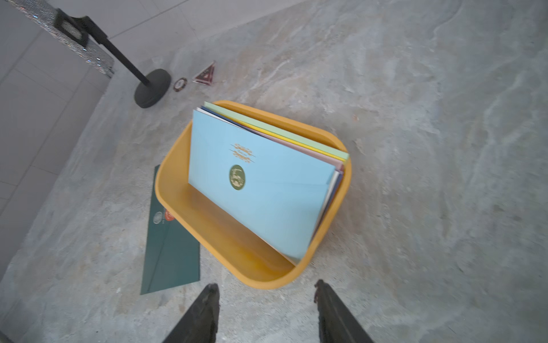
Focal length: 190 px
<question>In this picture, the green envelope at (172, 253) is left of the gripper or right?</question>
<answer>Left, as far as I can tell.</answer>
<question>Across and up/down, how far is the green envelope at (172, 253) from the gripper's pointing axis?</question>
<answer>It's 0.150m left and 0.141m down.</answer>
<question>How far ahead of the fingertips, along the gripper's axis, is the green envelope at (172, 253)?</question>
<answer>0.161m along the approach axis.</answer>
